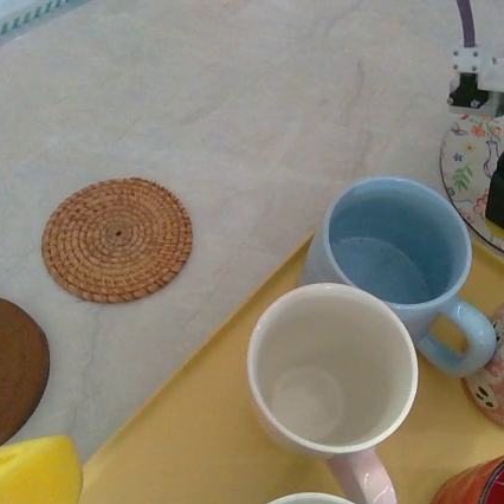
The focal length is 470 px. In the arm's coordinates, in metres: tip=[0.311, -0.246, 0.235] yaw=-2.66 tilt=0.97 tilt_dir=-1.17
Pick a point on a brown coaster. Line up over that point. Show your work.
Brown coaster: pixel (118, 237)
Spot straight below the gripper: (280, 502)
Error right in the image ≈ -0.120 m
Error up in the image ≈ 0.186 m
Image right, in the arm's axes = (cos(yaw), sin(yaw)) = (cos(-2.66), sin(-2.66)) = (-0.886, -0.463)
Image up, in the arm's axes = (-sin(yaw), cos(yaw)) = (0.463, -0.886)
Move = error right × image right + error up × image up = -0.120 × (-0.886, -0.463) + 0.186 × (0.463, -0.886) = (0.192, -0.109) m
Target = tip + move = (0.311, -0.246) + (0.192, -0.109) = (0.503, -0.355) m
Distance to move = √(0.192² + (-0.109)²) = 0.221 m
Lined up before the move (within 0.02 m)? 0.221 ≥ 0.02, so no
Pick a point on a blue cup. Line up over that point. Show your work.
Blue cup: pixel (392, 239)
Spot straight below the gripper: (280, 502)
Error right in the image ≈ 0.083 m
Error up in the image ≈ 0.185 m
Image right, in the arm's axes = (cos(yaw), sin(yaw)) = (cos(-2.66), sin(-2.66)) = (-0.886, -0.463)
Image up, in the arm's axes = (-sin(yaw), cos(yaw)) = (0.463, -0.886)
Move = error right × image right + error up × image up = 0.083 × (-0.886, -0.463) + 0.185 × (0.463, -0.886) = (0.012, -0.202) m
Target = tip + move = (0.311, -0.246) + (0.012, -0.202) = (0.323, -0.448) m
Distance to move = √(0.012² + (-0.202)²) = 0.202 m
Lined up before the move (within 0.02 m)? 0.202 ≥ 0.02, so no
